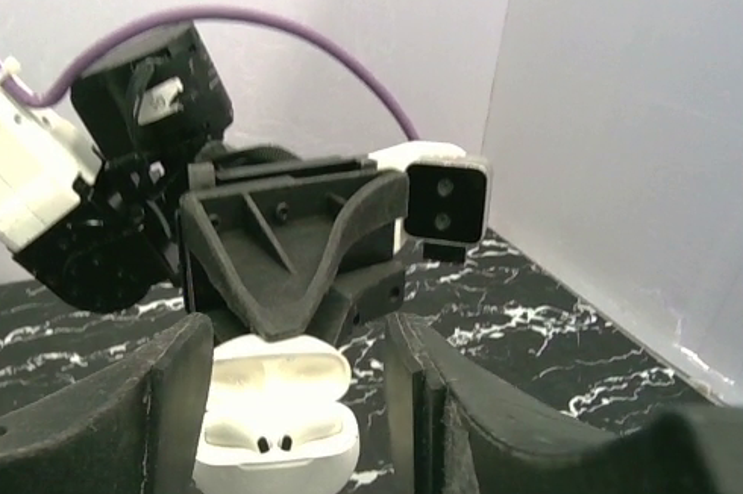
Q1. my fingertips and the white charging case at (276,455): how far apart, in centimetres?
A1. ~4.1 centimetres

